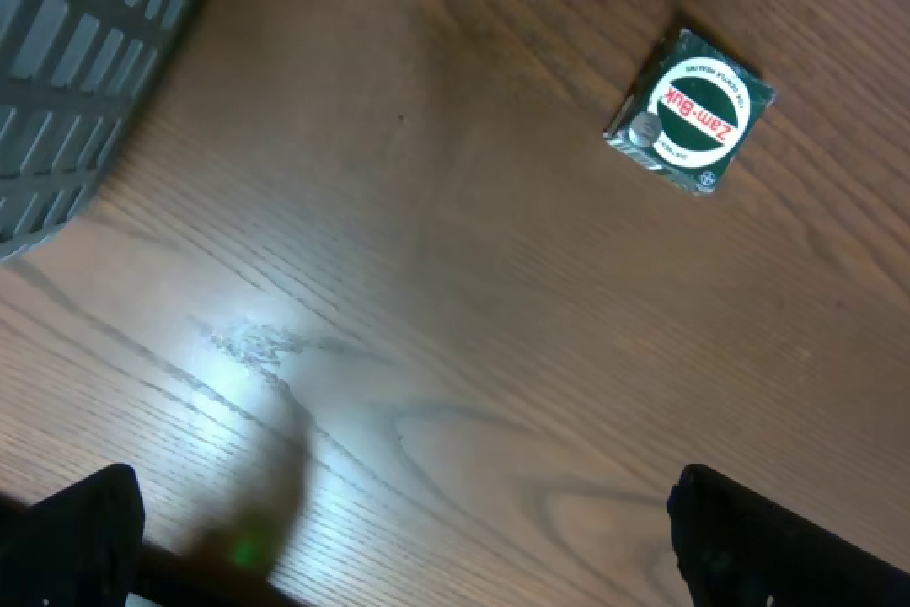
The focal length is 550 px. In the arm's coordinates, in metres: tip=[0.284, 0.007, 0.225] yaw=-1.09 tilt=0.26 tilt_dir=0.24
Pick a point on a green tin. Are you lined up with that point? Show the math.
Green tin: at (695, 103)
Going straight down, the gripper lands at: (375, 280)
Gap right in the picture ≈ 0.168 m
Gap up in the picture ≈ 0.100 m
Picture right, in the arm's axes = (cos(yaw), sin(yaw)) = (cos(-1.09), sin(-1.09)) = (0.462, -0.887)
Picture up, in the arm's axes = (-sin(yaw), cos(yaw)) = (0.887, 0.462)
Move = gap right · picture right + gap up · picture up = 0.168 · (0.462, -0.887) + 0.100 · (0.887, 0.462) = (0.166, -0.103) m
New position = tip + move = (0.284, 0.007) + (0.166, -0.103) = (0.450, -0.096) m
Length of the move = √(0.166² + (-0.103)²) = 0.195 m
Lined up (within 0.02 m)? 0.195 ≥ 0.02, so no
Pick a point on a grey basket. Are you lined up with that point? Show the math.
Grey basket: at (2, 81)
Going straight down, the gripper lands at: (375, 280)
Gap right in the picture ≈ -0.110 m
Gap up in the picture ≈ 0.083 m
Picture right, in the arm's axes = (cos(yaw), sin(yaw)) = (cos(-1.09), sin(-1.09)) = (0.462, -0.887)
Picture up, in the arm's axes = (-sin(yaw), cos(yaw)) = (0.887, 0.462)
Move = gap right · picture right + gap up · picture up = -0.110 · (0.462, -0.887) + 0.083 · (0.887, 0.462) = (0.023, 0.136) m
New position = tip + move = (0.284, 0.007) + (0.023, 0.136) = (0.307, 0.143) m
Length of the move = √(0.023² + 0.136²) = 0.138 m
Lined up (within 0.02 m)? 0.138 ≥ 0.02, so no
